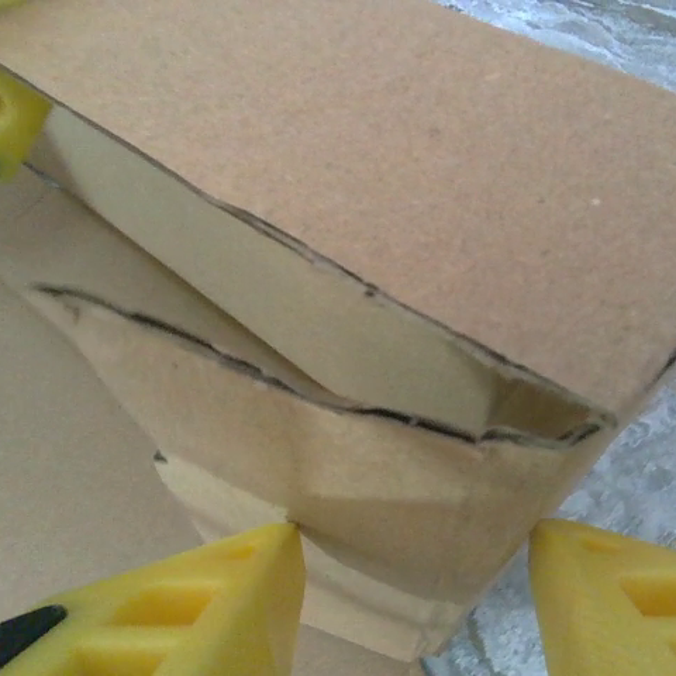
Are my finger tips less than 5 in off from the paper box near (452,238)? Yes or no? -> Yes
